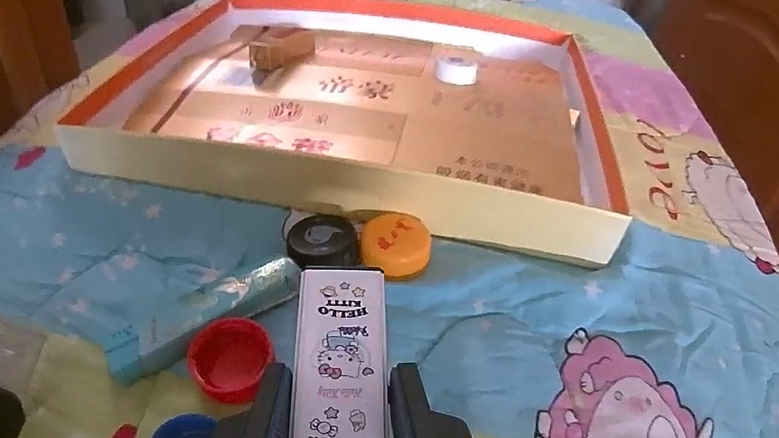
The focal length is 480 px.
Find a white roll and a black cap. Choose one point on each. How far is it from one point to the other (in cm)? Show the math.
White roll: pixel (455, 70), depth: about 29.2 cm
Black cap: pixel (322, 240), depth: about 19.1 cm
Difference in the image plane: about 14.2 cm
Depth difference = 29.2 - 19.1 = 10.1 cm
Total distance = sqrt(difference in the image plane^2 + depth difference^2) = sqrt(14.2^2 + 10.1^2) = 17.4 cm
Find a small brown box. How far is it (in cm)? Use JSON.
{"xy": [276, 49], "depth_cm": 30.3}
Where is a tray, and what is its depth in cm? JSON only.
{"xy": [339, 188], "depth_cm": 20.5}
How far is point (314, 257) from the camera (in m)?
0.186
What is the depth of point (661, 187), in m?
0.240
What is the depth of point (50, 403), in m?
0.151
